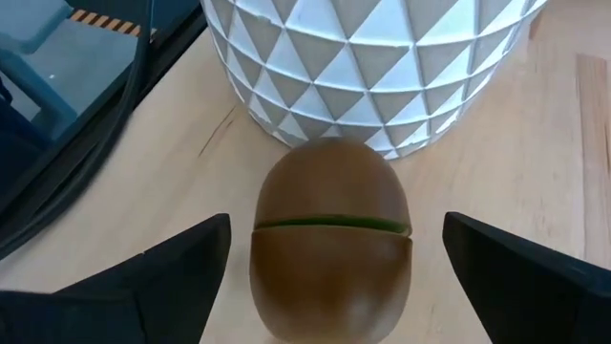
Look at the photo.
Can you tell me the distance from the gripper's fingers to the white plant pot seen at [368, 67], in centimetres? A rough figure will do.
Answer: 5
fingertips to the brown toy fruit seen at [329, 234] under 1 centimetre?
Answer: No.
